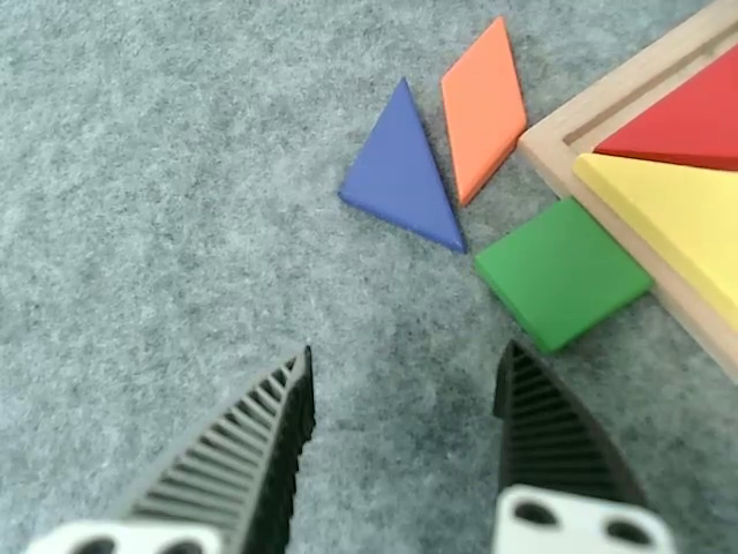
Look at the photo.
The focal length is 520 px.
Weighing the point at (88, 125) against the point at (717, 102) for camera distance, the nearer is the point at (717, 102).
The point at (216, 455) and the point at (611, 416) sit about 4.3 inches from each other.
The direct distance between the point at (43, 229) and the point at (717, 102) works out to 9.4 inches.
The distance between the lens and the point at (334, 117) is 7.7 inches.
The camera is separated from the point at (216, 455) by 3.5 inches.
